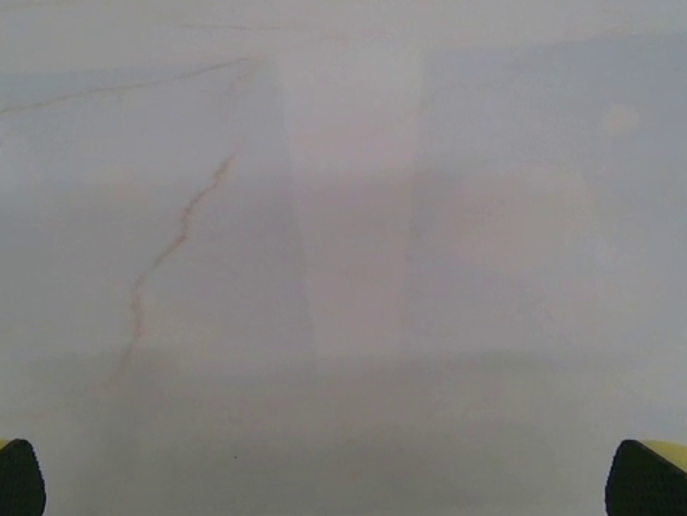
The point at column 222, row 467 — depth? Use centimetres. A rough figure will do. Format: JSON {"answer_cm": 15}
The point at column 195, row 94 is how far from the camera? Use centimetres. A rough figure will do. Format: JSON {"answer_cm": 25}
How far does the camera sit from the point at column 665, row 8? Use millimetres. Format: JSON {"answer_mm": 284}
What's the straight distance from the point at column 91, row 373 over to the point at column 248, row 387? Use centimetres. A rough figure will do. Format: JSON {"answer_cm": 5}
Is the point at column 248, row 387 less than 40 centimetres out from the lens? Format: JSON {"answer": true}
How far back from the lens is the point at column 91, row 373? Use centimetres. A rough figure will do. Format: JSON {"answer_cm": 17}
